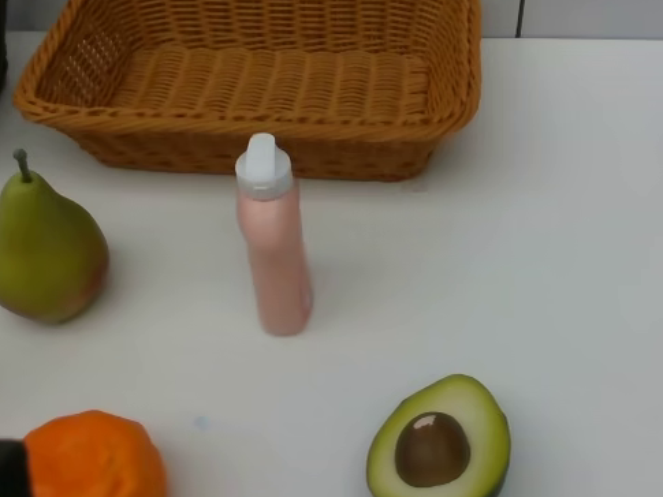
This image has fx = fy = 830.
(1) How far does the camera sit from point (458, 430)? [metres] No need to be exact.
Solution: Somewhere near 0.38 metres.
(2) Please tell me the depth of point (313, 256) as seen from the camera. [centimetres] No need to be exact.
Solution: Roughly 52 centimetres.
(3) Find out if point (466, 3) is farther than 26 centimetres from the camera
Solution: yes
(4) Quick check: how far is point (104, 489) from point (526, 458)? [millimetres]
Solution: I'd say 204 millimetres.
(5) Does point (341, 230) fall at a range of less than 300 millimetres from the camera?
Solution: no
